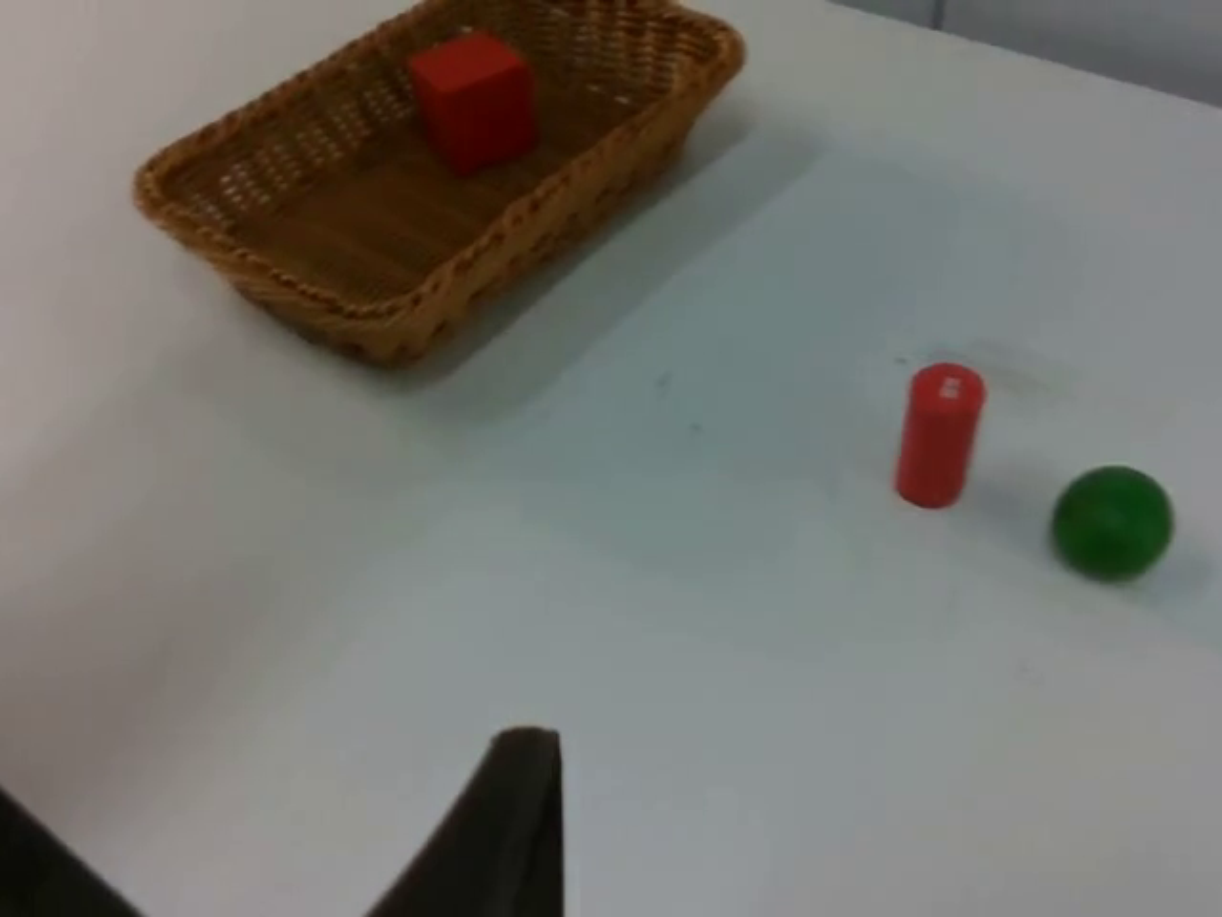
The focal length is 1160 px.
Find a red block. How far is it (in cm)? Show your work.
Position in the image: (472, 85)
Edges: (424, 119), (532, 81)
Size in pixels = √((532 - 424)² + (119 - 81)²) = 114 px
Physical size ≈ 6.1 cm
Depth = focal length × physical size / size in pixels = 1160 × 6.1 / 114 = 62.1 cm
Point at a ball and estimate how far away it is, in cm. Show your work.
Position in the image: (1114, 520)
Edges: (1113, 467), (1113, 581)
Size in pixels = 581 - 467 = 114 px
Physical size ≈ 4.4 cm
Depth = focal length × physical size / size in pixels = 1160 × 4.4 / 114 = 44.8 cm
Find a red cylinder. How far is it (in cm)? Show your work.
Position in the image: (944, 392)
Edges: (904, 427), (973, 444)
Size in pixels = √((973 - 904)² + (444 - 427)²) = 71 px
Physical size ≈ 2.7 cm
Depth = focal length × physical size / size in pixels = 1160 × 2.7 / 71 = 44.1 cm
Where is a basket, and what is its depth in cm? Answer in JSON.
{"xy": [316, 195], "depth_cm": 64.2}
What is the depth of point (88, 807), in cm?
42.7
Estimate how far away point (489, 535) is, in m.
0.497
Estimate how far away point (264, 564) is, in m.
0.495
